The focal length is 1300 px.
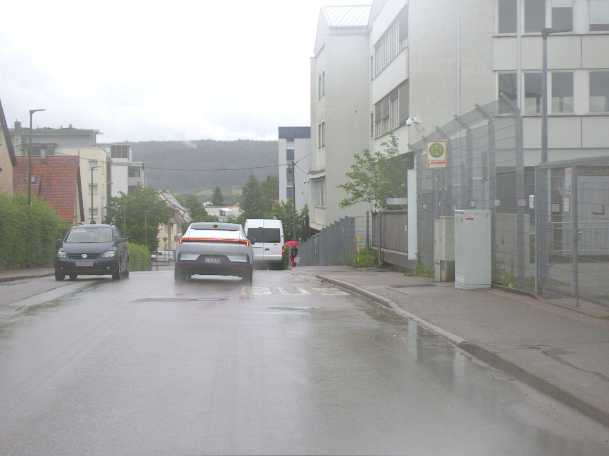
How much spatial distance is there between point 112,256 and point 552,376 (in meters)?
24.9

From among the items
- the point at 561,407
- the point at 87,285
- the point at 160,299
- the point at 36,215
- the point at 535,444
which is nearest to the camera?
the point at 535,444

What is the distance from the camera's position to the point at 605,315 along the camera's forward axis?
18027 mm

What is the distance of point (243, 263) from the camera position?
3184 cm

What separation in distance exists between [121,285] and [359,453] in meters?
27.7

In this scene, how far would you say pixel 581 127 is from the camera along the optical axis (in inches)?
2156

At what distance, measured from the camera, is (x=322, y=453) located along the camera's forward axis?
8.39 m

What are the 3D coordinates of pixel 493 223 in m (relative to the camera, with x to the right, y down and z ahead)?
(3.58, -0.09, 24.70)

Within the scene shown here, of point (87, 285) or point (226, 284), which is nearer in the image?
point (226, 284)

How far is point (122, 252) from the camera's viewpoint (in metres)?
35.8

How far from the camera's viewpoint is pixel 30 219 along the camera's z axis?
4694 cm

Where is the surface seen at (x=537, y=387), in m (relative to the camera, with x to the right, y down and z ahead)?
(2.08, 1.42, 11.66)

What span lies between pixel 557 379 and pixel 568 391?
66 centimetres

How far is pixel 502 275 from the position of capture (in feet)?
81.9

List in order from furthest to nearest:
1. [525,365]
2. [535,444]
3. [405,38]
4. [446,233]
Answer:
[405,38], [446,233], [525,365], [535,444]

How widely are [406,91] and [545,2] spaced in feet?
30.7

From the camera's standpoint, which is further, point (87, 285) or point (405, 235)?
point (405, 235)

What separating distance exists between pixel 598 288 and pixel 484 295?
174 inches

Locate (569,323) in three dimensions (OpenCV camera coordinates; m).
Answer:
(3.54, 1.27, 17.50)

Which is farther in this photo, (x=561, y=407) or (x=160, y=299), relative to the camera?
(x=160, y=299)

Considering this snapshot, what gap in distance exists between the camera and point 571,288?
20299 mm

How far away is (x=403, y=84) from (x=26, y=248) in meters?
24.2

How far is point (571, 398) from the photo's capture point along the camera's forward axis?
10695mm
